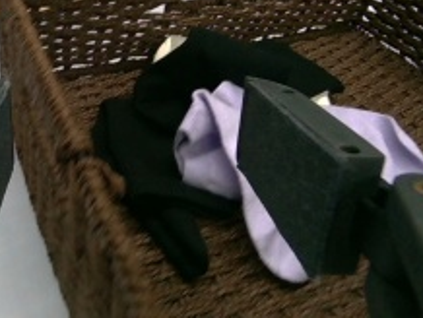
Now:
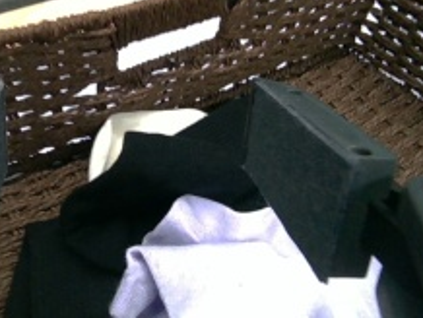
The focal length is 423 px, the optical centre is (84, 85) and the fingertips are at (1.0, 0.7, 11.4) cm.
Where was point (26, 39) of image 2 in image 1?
out of view
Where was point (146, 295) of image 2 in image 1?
[203, 126]
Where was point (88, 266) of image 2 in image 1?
[151, 129]
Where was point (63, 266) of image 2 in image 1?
[133, 125]
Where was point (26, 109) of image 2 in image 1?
[112, 13]
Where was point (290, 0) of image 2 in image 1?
out of view
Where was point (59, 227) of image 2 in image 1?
[130, 100]
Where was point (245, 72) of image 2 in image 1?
[274, 24]
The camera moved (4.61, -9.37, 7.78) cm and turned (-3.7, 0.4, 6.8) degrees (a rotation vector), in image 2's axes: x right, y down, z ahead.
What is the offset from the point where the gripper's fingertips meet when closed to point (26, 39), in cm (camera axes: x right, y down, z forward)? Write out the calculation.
Same point in image 1: out of view, so can't triangulate
Estimated depth ≈ 21.7 cm
Right of the camera = (x - centre x) × depth / focal length = (26 - 84) × 21.7 / 423 = -3.0 cm
Down from the camera = (y - centre y) × depth / focal length = (39 - 85) × 21.7 / 423 = -2.4 cm
From the fingertips = (right, down, depth) - fingertips = (-3.0, -2.4, 21.7) - (1.0, 0.7, 11.4) = (-4.0, -3.1, 10.3) cm
Between the fingers? no
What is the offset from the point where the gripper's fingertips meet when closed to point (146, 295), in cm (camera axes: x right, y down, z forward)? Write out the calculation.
Same point in image 1: (203, 126)
Lens distortion: small
Without the rotation = (203, 126) rotated by (3.7, -0.4, -6.8) degrees = (202, 84)
Parallax in y = 84 - 295 = -211 px
Pixels from centre = 84 - 85 = -1 px
Depth = (focal length × move down - pixels from centre × move ahead) / parallax = (423 × (-9.37) - (-1) × 7.78) / (-211) = (-3963.51 - (-7.78)) / (-211) = -3955.73 / (-211) = 18.7 cm
Right of the camera = (x - centre x) × depth / focal length = (146 - 84) × 18.7 / 423 = 2.7 cm
Down from the camera = (y - centre y) × depth / focal length = (295 - 85) × 18.7 / 423 = 9.3 cm
From the fingertips = (right, down, depth) - fingertips = (2.7, 9.3, 18.7) - (1.0, 0.7, 11.4) = (1.7, 8.6, 7.3) cm
Between the fingers? no
